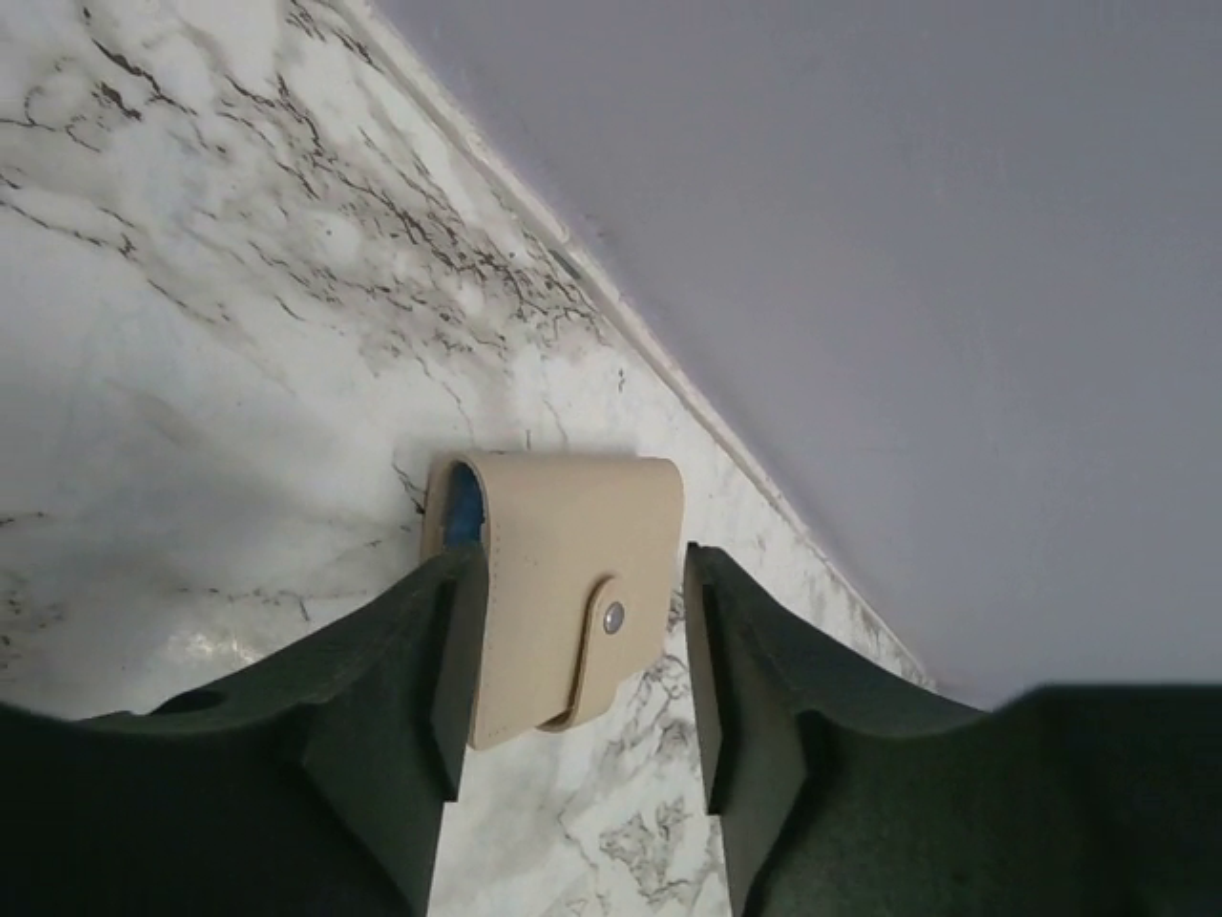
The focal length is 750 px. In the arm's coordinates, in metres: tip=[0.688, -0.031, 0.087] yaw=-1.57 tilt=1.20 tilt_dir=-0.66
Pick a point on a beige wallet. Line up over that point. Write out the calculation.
Beige wallet: pixel (579, 530)
Going straight down, the gripper lands at: (384, 540)
Offset right in the picture: about 0.052 m
Offset up in the picture: about -0.002 m
Picture right, in the arm's axes = (cos(yaw), sin(yaw)) = (cos(-1.57), sin(-1.57)) = (0.001, -1.000)
Picture up, in the arm's axes = (-sin(yaw), cos(yaw)) = (1.000, 0.001)
Move = offset right * picture right + offset up * picture up = 0.052 * (0.001, -1.000) + (-0.002) * (1.000, 0.001) = (-0.002, -0.052) m
Goal = tip + move = (0.688, -0.031) + (-0.002, -0.052) = (0.686, -0.083) m
Distance to move = sqrt((-0.002)^2 + (-0.052)^2) = 0.052 m
Lined up to begin with (within 0.02 m)? 0.052 >= 0.02, so no
